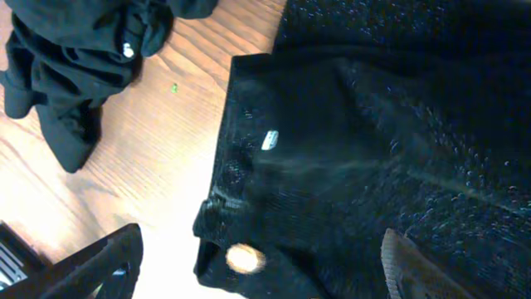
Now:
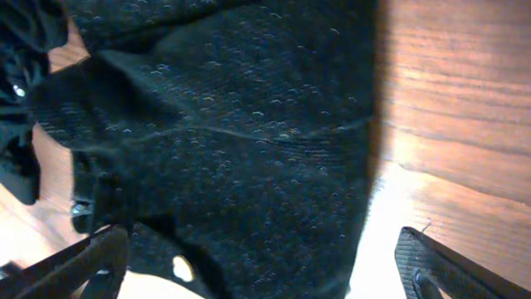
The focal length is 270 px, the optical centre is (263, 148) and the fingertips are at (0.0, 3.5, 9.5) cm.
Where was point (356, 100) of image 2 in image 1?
out of view
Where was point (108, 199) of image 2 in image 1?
[254, 216]
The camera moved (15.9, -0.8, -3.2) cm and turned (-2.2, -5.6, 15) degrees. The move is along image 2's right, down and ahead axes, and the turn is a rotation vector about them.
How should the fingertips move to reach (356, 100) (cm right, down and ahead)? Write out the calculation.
Match in image 1: out of view, so can't triangulate
Depth by eye ≈ 17.0 cm
Right of the camera = (x - centre x) * depth / focal length = (356 - 263) * 17.0 / 270 = 5.9 cm
Down from the camera = (y - centre y) * depth / focal length = (100 - 148) * 17.0 / 270 = -3.0 cm
From the fingertips = (right, down, depth) - fingertips = (5.9, -3.0, 17.0) - (0.0, 3.5, 9.5) = (5.9, -6.5, 7.5) cm
Between the fingers? no
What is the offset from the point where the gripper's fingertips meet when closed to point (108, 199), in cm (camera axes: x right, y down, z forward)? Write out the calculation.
Match in image 1: (254, 216)
Lens distortion: small
Without the rotation = (254, 216) rotated by (2.2, 5.6, -15) degrees = (297, 202)
Disparity in x = 297 - 108 = 189 px
Pixels from centre = 297 - 263 = 34 px
Depth = (focal length * move right - pixels from centre * move ahead) / disparity = (270 * 15.9 - 34 * (-3.2)) / 189 = (4293 - (-108.8)) / 189 = 4401.8 / 189 = 23.3 cm
Right of the camera ≈ -13.5 cm
Down from the camera ≈ 4.5 cm
From the fingertips = (right, down, depth) - fingertips = (-13.5, 4.5, 23.3) - (0.0, 3.5, 9.5) = (-13.5, 1.0, 13.8) cm
Between the fingers? no
